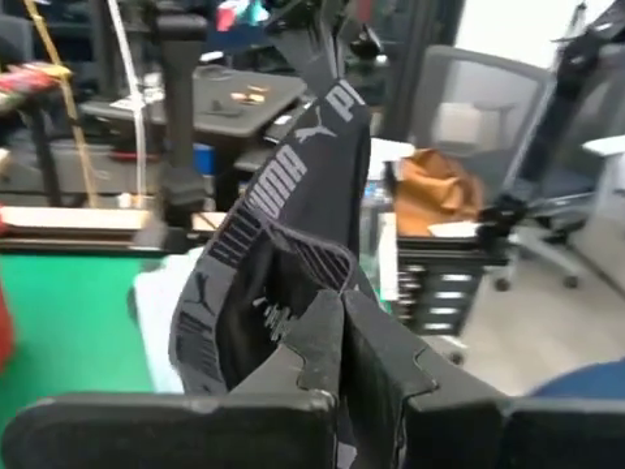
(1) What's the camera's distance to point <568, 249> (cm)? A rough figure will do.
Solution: Approximately 254 centimeters.
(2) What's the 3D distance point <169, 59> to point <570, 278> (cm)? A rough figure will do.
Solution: That's roughly 227 centimeters.
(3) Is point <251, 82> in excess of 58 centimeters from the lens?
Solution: Yes.
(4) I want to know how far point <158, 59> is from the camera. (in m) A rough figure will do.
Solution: It's roughly 0.57 meters from the lens.
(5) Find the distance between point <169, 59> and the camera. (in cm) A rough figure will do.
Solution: That's 57 centimeters.
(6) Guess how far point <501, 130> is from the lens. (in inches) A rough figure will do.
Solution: I'd say 54 inches.
